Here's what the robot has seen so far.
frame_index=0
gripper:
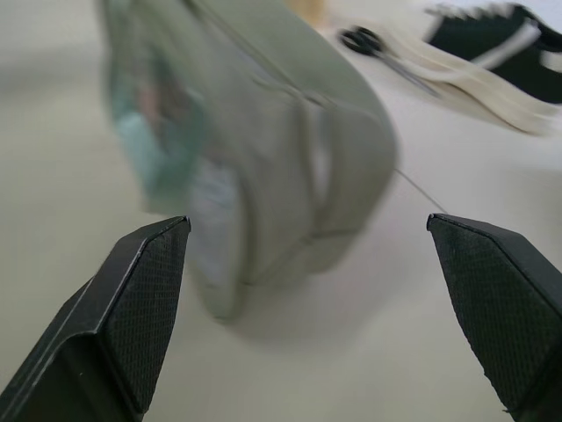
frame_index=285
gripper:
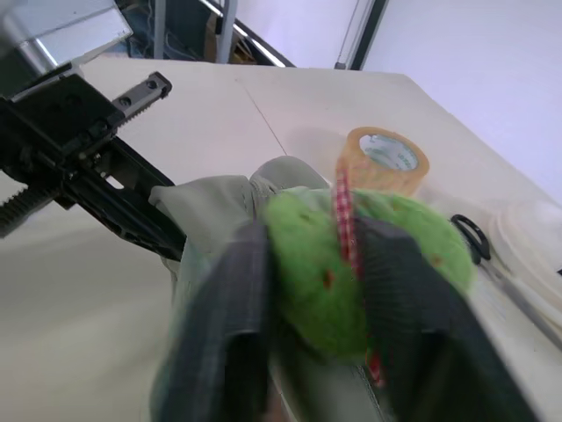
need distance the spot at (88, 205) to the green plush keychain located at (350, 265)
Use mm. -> Approx. 117 mm.
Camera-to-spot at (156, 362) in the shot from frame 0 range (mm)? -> Approx. 74 mm.
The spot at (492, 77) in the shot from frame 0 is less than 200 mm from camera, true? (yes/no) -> No.
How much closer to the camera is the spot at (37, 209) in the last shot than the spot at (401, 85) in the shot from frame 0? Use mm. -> 302 mm.
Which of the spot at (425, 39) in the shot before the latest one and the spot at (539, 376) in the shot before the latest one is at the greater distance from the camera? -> The spot at (425, 39) in the shot before the latest one.
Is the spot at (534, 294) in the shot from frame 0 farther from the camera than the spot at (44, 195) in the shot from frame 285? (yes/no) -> No.
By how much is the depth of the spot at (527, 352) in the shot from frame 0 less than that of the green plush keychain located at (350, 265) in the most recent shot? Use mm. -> 20 mm.
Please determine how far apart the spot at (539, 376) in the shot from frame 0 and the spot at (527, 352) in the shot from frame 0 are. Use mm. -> Approx. 4 mm.
